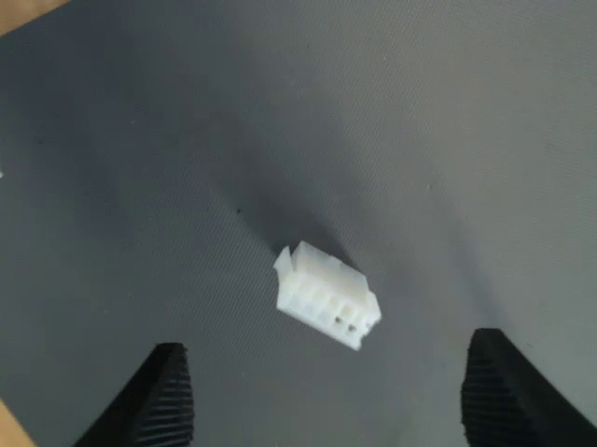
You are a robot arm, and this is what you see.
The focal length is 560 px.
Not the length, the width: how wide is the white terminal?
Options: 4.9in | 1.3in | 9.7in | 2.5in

1.3in

